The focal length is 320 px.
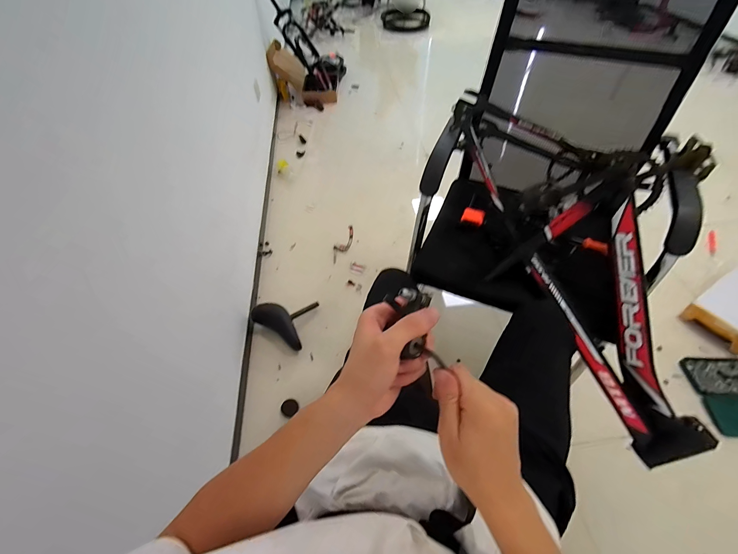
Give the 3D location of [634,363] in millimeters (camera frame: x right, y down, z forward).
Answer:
(508, 165, 614)

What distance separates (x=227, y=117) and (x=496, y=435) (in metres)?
1.620

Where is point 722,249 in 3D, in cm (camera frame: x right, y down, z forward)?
(150.1, -11.8, 136.7)

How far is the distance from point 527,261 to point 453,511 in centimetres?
54.0

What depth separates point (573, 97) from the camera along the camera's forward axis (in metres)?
1.104

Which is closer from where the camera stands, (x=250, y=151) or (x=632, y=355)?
(x=632, y=355)

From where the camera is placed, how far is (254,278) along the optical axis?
1278 millimetres

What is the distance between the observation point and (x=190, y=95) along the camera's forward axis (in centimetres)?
119.6

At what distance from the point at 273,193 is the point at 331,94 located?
1.037 m

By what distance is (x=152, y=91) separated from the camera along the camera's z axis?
942 mm

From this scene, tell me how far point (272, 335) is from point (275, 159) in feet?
3.862

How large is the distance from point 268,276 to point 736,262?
1.919m

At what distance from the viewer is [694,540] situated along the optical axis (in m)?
0.784

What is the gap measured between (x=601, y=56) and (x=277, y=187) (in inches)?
55.94

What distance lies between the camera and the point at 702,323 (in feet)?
3.619

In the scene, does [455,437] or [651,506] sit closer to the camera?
[455,437]

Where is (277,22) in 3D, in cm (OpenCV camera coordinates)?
(-57.6, -161.0, 203.4)

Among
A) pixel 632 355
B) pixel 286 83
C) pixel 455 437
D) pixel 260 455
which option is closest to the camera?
pixel 455 437

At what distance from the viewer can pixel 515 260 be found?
725 millimetres

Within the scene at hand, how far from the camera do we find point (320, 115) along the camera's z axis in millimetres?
2214

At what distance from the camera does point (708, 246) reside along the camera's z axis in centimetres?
137.5

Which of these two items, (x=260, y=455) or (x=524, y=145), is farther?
(x=524, y=145)

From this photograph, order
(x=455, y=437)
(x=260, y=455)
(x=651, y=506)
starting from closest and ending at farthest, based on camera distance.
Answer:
1. (x=455, y=437)
2. (x=260, y=455)
3. (x=651, y=506)
